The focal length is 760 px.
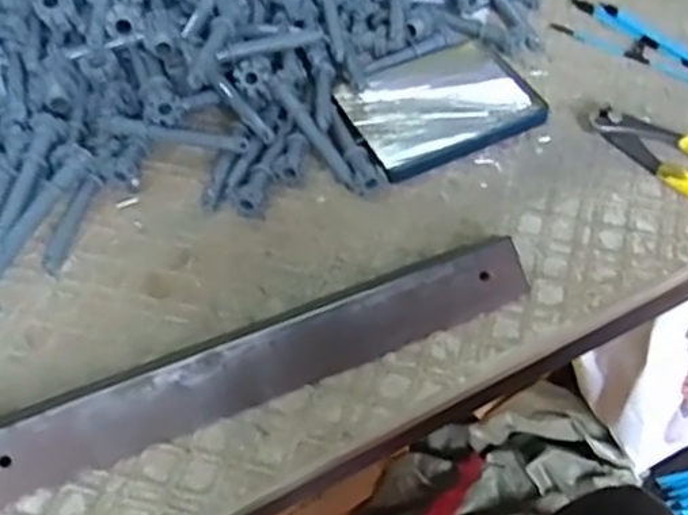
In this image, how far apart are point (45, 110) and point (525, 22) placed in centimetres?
34.9

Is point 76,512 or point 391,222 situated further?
point 391,222

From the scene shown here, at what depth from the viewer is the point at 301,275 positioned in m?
0.45

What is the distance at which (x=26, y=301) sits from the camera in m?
0.46

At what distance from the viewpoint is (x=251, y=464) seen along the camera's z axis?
1.259 ft

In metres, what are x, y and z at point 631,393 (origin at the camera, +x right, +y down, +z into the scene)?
(0.339, 0.160, 0.861)

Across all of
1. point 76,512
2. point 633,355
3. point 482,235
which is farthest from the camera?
point 633,355

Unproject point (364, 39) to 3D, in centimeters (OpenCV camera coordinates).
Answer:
(1.7, -16.1, 56.5)

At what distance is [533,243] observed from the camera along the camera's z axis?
0.46m

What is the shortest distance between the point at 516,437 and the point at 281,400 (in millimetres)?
694

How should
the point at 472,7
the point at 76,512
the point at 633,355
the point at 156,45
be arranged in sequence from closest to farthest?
the point at 76,512, the point at 156,45, the point at 472,7, the point at 633,355

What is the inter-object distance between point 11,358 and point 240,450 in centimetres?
14.0

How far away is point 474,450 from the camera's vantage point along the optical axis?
3.421 ft

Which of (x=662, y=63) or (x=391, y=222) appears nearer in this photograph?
(x=391, y=222)

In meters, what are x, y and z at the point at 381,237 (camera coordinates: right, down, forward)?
(0.025, -0.012, 0.465)

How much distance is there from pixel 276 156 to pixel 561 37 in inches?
9.78

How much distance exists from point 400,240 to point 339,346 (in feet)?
0.28

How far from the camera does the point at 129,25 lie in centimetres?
53.0

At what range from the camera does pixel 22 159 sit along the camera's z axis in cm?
49.8

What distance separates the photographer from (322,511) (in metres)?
1.03

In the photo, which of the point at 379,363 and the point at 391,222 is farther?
the point at 391,222

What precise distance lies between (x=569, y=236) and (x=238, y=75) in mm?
237

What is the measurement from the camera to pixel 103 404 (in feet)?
1.26
